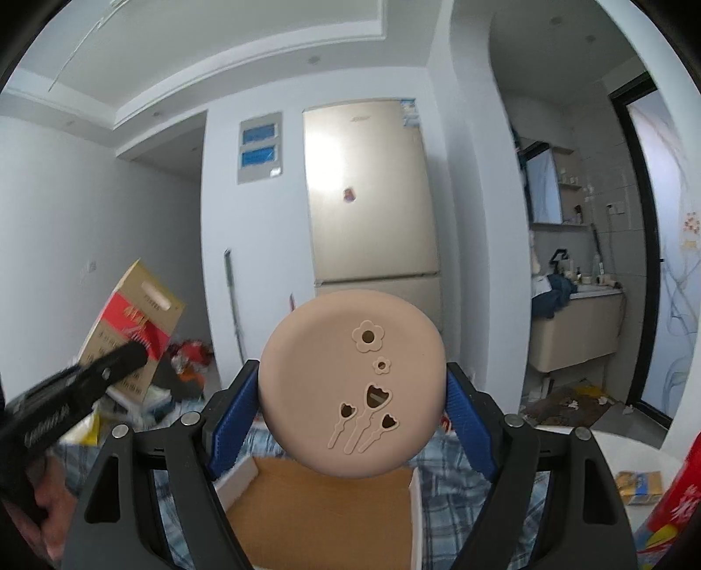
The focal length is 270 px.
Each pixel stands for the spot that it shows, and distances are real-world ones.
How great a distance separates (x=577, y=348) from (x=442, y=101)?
5.479ft

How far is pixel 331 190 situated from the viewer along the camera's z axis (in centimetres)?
106.6

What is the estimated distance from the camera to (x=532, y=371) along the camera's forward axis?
148.1cm

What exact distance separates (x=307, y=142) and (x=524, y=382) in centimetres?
194.4

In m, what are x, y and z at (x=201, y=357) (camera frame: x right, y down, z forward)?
(-1.646, 0.720, 2.619)

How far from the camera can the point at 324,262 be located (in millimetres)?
1104

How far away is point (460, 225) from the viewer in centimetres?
145.2

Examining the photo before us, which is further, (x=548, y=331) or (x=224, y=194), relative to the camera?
(x=224, y=194)

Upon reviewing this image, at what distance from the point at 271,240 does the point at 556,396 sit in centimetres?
229.9

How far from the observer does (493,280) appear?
1114 millimetres

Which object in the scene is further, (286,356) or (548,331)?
(548,331)

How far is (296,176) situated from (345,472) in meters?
1.719

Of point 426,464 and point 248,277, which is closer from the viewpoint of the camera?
point 426,464

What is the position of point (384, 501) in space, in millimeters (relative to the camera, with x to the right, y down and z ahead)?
(45, 267, 268)

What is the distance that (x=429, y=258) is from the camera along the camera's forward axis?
1.056 m

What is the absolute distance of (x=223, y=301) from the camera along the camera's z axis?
1.709 m

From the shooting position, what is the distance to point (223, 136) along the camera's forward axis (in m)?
1.576
